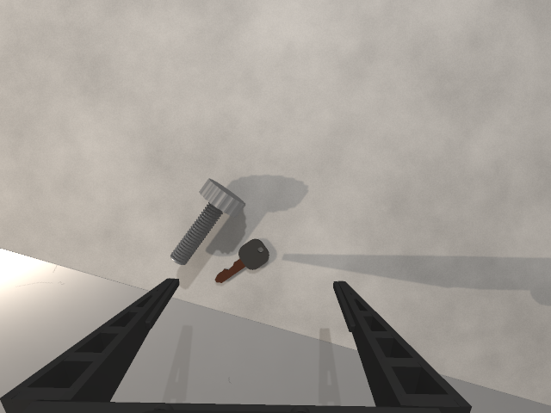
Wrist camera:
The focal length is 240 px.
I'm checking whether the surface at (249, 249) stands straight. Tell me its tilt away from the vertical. approximately 89°
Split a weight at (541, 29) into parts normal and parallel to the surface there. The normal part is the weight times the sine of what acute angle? approximately 90°
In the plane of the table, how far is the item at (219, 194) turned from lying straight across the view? approximately 54°
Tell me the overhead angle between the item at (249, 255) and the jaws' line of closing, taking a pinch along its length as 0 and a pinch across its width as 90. approximately 36°
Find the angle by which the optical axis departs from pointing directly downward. approximately 2°
